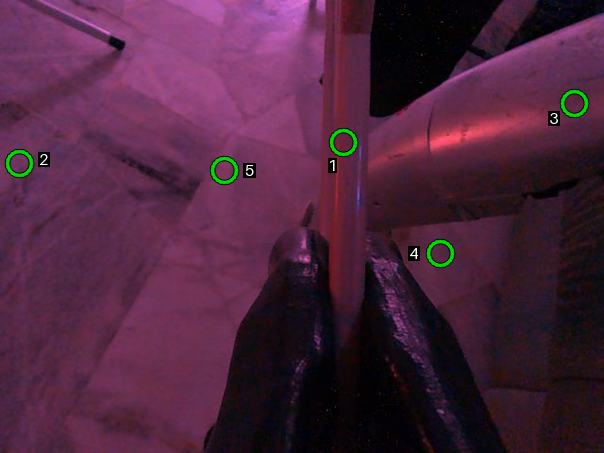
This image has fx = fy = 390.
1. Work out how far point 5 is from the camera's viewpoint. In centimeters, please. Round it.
82 cm
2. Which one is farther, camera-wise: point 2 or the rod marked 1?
point 2
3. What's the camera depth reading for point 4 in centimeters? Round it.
87 cm
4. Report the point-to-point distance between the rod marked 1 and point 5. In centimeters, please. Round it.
78 cm
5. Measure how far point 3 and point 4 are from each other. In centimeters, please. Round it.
71 cm
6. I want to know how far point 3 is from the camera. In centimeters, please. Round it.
19 cm
